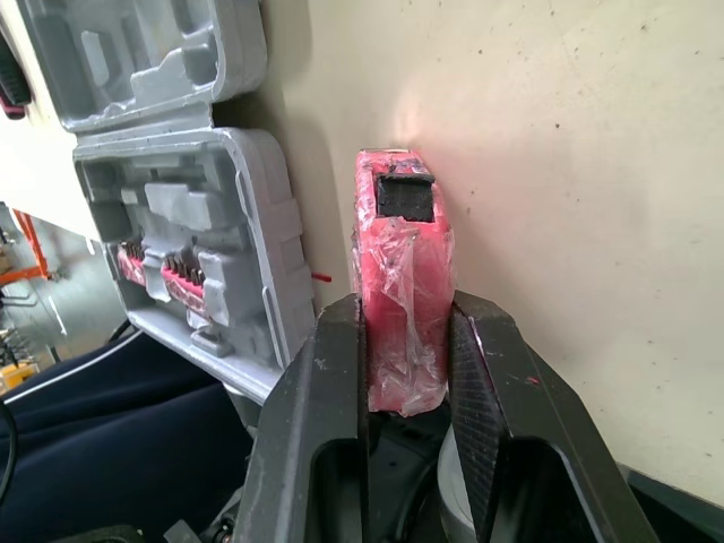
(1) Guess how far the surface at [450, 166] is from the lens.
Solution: 11.1 cm.
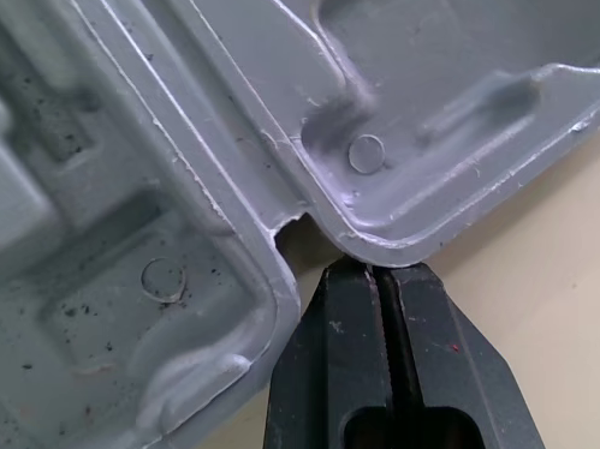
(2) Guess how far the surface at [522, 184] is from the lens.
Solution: 8.1 cm.
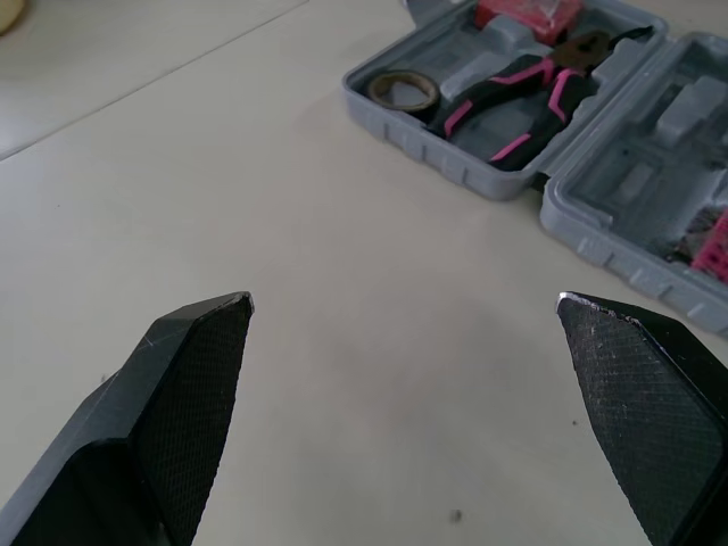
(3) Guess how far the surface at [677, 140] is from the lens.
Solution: 24.0 cm.
